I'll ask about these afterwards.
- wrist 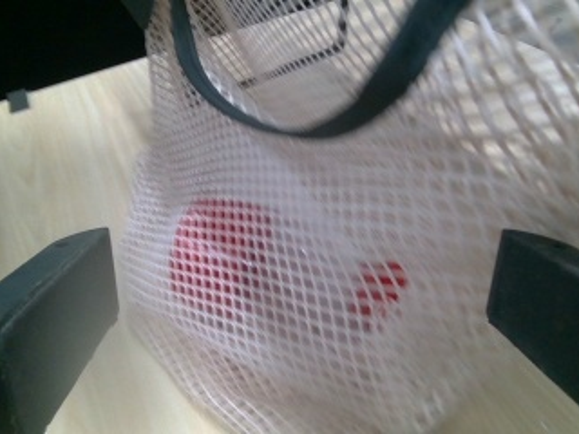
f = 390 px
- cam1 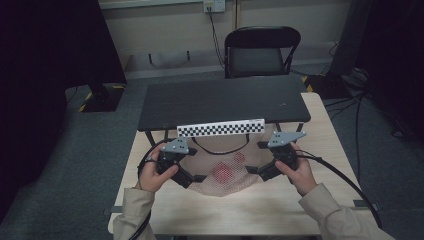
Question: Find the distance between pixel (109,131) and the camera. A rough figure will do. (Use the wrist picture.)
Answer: 0.38 m

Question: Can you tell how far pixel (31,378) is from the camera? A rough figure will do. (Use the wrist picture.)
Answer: 0.06 m

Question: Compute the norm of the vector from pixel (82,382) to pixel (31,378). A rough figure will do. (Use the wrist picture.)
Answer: 0.19 m

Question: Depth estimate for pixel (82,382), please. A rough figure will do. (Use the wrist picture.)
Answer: 0.22 m

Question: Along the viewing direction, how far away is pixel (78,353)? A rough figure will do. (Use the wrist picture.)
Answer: 0.07 m

